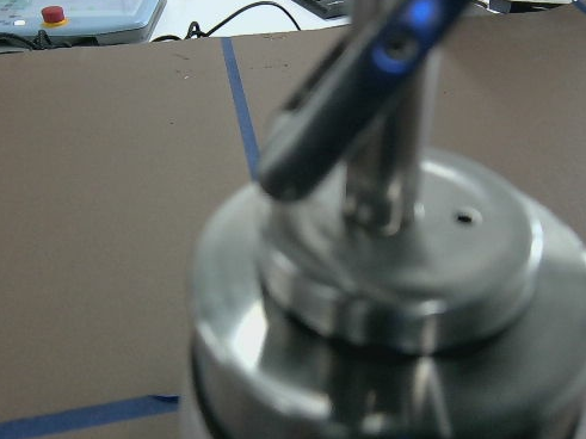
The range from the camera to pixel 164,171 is 38 cm.
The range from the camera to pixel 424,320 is 11 cm.
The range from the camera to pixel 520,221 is 13 cm.
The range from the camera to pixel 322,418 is 11 cm.
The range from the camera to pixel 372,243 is 12 cm.
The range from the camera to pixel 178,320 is 28 cm.
